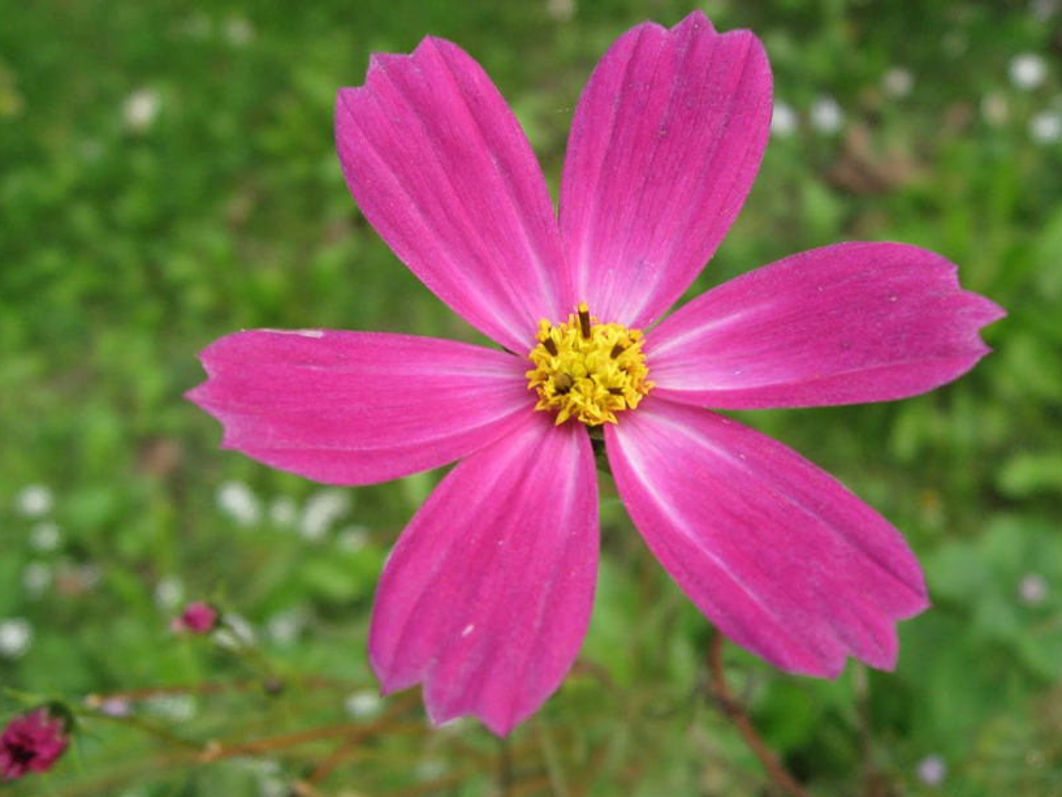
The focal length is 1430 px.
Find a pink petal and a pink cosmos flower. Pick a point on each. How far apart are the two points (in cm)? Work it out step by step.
Pink petal: pixel (823, 332), depth ≈ 13.3 cm
Pink cosmos flower: pixel (599, 377), depth ≈ 13.7 cm
Difference across the image ≈ 2.1 cm
Depth difference = 13.7 − 13.3 = 0.4 cm
Distance = √(difference across the image² + depth difference²) = √(2.1² + 0.4²) = 2.1 cm
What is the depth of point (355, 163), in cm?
13.5
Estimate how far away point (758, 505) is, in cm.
13.0
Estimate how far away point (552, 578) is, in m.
0.13
